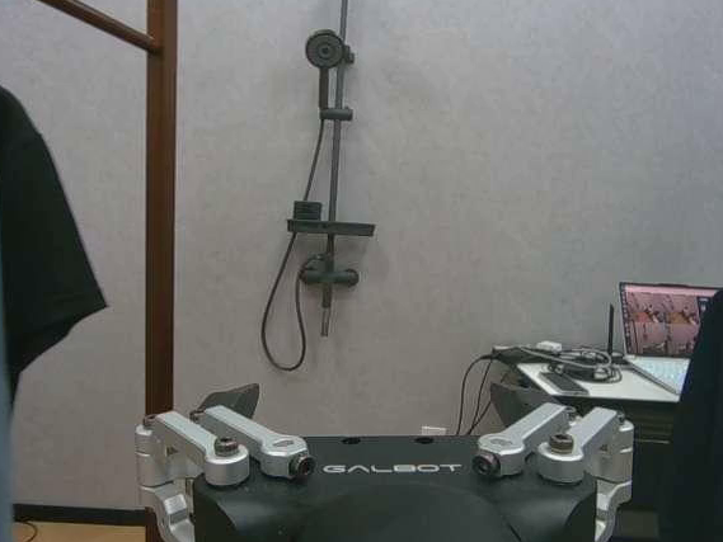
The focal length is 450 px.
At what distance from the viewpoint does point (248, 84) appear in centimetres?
149.5

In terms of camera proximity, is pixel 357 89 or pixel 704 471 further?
pixel 357 89

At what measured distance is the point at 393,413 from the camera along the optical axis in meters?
1.601

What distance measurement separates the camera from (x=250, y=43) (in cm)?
148.6

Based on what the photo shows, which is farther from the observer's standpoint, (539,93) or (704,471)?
(539,93)

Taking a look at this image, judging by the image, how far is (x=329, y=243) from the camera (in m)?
1.491

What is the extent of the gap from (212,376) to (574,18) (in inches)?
69.24

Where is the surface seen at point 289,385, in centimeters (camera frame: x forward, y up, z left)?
(157.0, -40.8, 26.0)

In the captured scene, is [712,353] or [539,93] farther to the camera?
[539,93]

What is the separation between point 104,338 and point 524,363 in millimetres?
1400

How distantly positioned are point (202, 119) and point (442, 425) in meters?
1.368

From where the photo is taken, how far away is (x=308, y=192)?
1519mm

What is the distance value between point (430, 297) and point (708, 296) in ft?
2.876

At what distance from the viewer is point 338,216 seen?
154.6 centimetres

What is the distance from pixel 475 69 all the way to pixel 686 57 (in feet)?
2.391

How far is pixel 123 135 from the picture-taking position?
147.1cm

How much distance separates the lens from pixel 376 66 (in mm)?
1517

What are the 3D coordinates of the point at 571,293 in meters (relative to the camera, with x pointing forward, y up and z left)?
(1.608, -0.082, -0.737)

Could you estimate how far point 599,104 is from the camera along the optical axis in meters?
1.571

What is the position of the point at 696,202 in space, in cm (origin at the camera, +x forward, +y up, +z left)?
(162.3, 24.1, -117.8)

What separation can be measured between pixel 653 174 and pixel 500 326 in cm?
75.4
